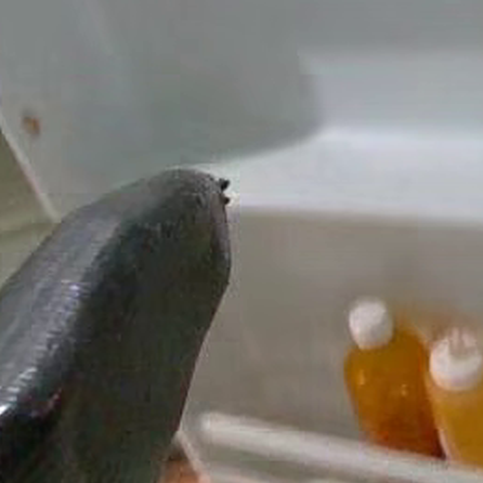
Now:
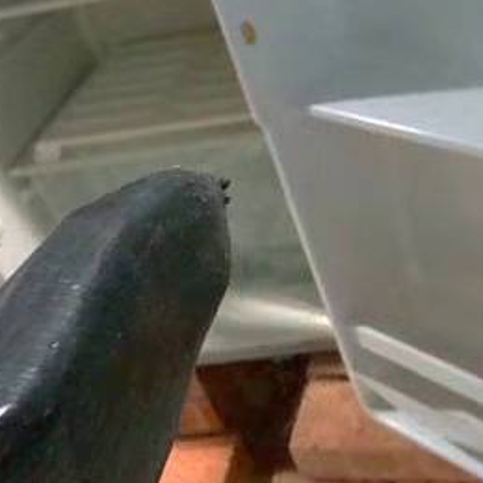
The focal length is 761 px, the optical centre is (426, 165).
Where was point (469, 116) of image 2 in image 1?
[287, 176]
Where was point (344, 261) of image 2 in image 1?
hidden
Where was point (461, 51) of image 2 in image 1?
[269, 111]
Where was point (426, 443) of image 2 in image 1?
out of view
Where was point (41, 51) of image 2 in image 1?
out of view
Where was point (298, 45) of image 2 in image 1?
[89, 129]
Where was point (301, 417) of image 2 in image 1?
out of view
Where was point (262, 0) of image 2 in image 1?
[41, 86]
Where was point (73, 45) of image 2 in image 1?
out of view
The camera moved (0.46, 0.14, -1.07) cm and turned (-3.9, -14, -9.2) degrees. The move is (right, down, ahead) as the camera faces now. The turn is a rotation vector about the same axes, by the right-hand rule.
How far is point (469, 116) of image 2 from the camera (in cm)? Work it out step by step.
In image 1: (287, 176)
Lens distortion: small
With the camera's turn undone = (287, 176) rotated by (3.9, 14, 9.2) degrees = (478, 117)
Shift in x = 478 − 469 = 9 px, too small to triangulate
Depth ≈ 46.7 cm
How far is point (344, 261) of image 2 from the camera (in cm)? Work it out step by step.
In image 1: hidden, so can't triangulate
Depth ≈ 61.4 cm
